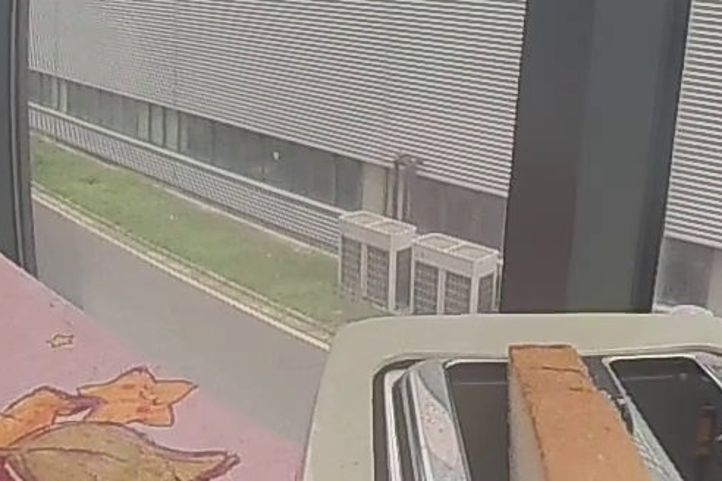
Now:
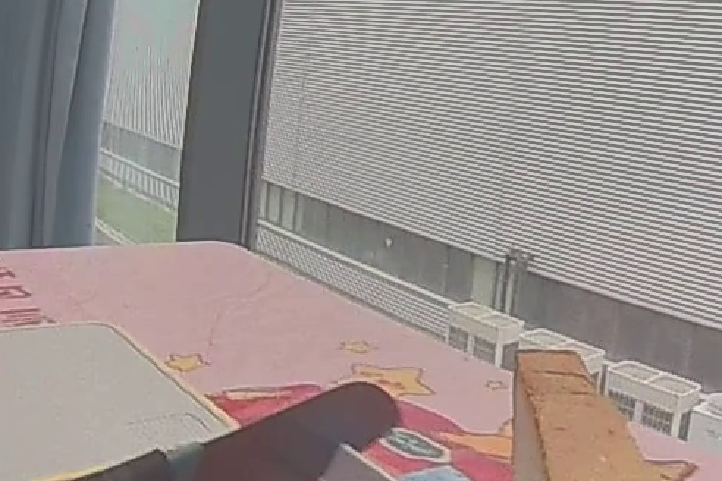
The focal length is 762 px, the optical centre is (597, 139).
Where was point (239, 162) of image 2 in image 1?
[1, 84]
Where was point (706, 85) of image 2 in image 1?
out of view
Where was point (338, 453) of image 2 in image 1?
out of view
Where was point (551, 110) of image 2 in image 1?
out of view
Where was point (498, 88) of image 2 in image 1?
out of view
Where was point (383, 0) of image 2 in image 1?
out of view
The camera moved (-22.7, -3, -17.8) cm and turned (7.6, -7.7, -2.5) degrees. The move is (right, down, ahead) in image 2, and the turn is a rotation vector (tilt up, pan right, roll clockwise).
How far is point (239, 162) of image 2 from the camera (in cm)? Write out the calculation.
Match in image 1: (1, 84)
Lens distortion: too large to triangulate
Estimated depth ≈ 172.3 cm
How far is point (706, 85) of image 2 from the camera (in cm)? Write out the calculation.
Match in image 1: out of view, so can't triangulate
Estimated depth ≈ 107.3 cm
